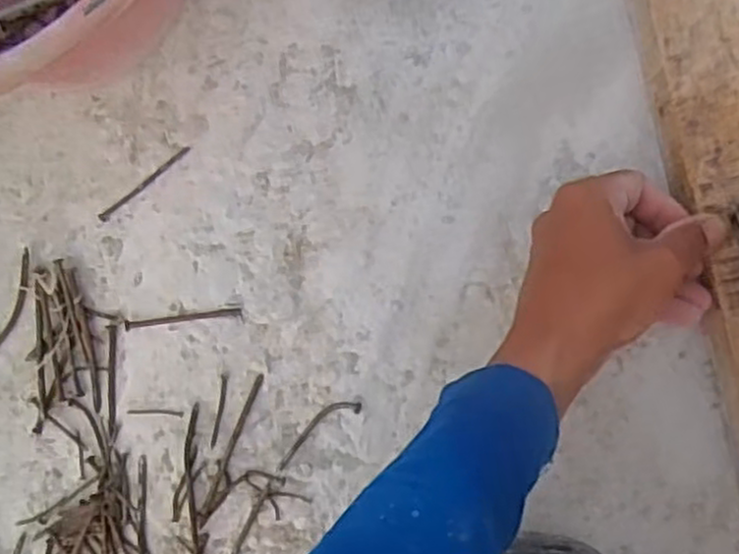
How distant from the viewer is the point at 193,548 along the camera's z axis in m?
0.465

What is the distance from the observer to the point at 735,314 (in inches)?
16.94

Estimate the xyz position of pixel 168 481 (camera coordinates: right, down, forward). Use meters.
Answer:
(-0.129, 0.131, 0.468)

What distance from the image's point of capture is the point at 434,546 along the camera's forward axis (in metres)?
0.307

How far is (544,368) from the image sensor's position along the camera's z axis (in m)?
0.352

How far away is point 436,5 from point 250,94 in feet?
0.414

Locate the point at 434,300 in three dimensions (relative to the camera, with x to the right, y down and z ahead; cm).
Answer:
(3.8, 1.4, 46.8)

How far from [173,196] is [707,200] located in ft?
1.009

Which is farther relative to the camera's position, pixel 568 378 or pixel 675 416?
pixel 675 416

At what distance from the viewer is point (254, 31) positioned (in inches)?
18.73

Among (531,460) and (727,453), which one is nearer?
(531,460)

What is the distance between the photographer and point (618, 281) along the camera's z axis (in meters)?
0.365

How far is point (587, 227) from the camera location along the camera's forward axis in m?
0.396

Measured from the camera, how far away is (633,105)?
469 millimetres

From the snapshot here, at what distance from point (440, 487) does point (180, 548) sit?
22.6 centimetres

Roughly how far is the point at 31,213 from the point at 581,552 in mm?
393

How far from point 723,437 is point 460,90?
10.05 inches

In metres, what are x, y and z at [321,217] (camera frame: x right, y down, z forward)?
(-0.031, -0.037, 0.475)

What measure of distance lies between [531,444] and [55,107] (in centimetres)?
35.8

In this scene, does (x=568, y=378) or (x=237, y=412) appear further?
(x=237, y=412)

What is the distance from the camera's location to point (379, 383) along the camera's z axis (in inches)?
18.47
